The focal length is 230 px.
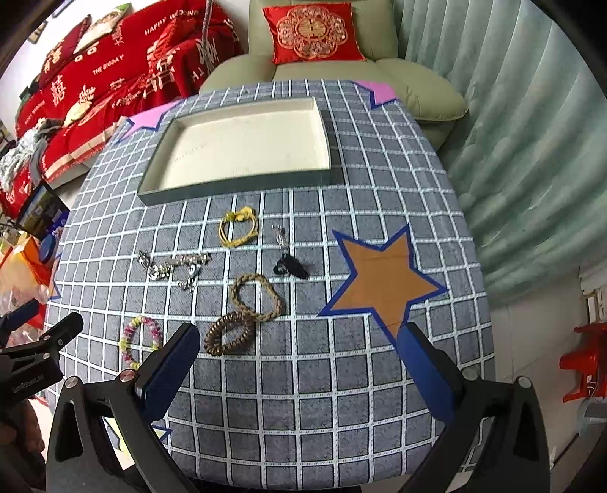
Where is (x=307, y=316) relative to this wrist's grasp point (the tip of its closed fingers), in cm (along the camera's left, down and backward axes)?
(-0.9, 2.4, -11.2)

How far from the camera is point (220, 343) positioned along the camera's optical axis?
0.761 ft

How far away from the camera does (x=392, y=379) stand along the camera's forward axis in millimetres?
211

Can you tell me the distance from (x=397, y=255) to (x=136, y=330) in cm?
34.3

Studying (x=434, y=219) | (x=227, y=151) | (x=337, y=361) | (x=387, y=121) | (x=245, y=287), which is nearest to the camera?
(x=337, y=361)

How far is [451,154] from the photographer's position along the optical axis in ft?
2.40

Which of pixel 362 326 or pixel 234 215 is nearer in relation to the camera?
pixel 362 326

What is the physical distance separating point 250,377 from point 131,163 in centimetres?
46.0

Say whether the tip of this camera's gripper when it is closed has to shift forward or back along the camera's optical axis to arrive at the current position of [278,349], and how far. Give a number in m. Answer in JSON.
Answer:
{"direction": "forward", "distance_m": 0.100}

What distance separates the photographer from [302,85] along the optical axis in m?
0.44

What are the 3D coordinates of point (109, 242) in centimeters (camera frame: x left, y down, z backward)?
(30.6, -2.6, -29.0)

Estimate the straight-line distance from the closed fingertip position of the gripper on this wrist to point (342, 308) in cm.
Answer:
12.5

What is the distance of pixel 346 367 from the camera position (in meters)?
0.22

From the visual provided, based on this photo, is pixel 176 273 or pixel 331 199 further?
pixel 331 199

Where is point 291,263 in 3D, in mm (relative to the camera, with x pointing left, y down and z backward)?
(7, 5, -256)

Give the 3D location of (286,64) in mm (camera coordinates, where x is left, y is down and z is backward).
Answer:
(48, -823, -732)

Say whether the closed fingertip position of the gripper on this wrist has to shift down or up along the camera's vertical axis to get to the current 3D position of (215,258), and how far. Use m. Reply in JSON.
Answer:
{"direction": "up", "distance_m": 0.037}

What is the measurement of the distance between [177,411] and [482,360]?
373mm

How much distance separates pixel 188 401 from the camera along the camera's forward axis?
20.6 cm

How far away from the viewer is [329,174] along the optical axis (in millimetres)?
285

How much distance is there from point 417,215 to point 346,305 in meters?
0.16

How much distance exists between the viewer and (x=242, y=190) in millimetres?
305

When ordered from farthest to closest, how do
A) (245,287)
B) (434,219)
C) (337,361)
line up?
(434,219) > (245,287) > (337,361)

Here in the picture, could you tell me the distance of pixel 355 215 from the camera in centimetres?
28.8

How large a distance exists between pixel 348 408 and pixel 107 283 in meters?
0.36

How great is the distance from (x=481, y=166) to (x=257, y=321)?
870mm

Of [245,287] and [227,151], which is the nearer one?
[245,287]
